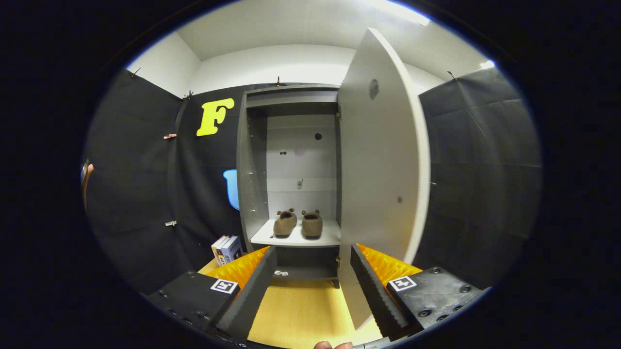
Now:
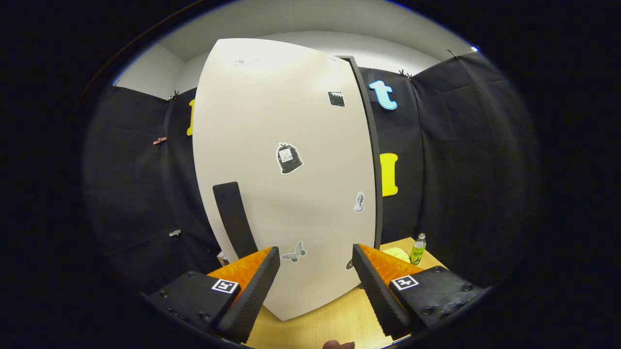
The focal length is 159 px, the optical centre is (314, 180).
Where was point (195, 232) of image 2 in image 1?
[190, 225]
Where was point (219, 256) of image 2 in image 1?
[213, 246]
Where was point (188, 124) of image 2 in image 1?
[199, 126]
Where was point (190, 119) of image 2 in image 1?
[202, 121]
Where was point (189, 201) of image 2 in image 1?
[190, 196]
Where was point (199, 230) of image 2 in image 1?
[194, 224]
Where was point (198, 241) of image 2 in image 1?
[192, 233]
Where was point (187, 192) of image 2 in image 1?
[190, 188]
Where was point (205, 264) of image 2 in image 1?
[195, 256]
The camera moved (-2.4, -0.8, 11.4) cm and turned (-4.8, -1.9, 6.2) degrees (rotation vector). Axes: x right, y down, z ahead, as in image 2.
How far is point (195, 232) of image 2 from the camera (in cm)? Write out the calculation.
In image 1: (190, 225)
Lens distortion: too large to triangulate
Estimated depth ≈ 74.2 cm
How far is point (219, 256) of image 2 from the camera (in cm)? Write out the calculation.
In image 1: (213, 246)
Lens distortion: too large to triangulate
Estimated depth ≈ 47.8 cm
